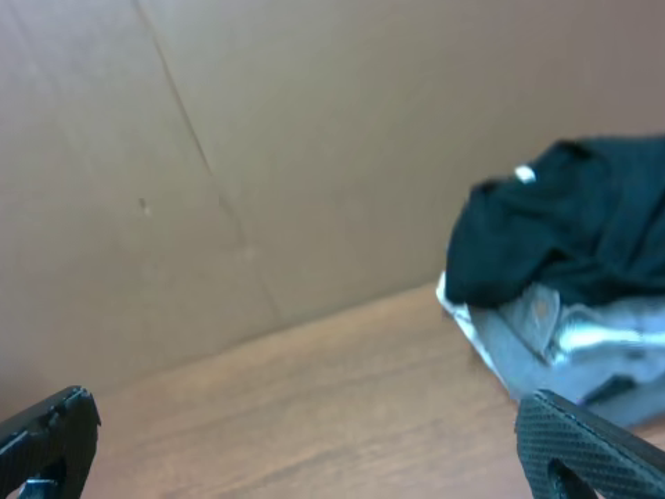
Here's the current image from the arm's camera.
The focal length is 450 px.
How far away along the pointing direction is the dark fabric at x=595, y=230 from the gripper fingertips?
approximately 29.0 centimetres

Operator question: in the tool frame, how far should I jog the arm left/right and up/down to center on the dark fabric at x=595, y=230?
25.0 centimetres to the right / 7.7 centimetres down

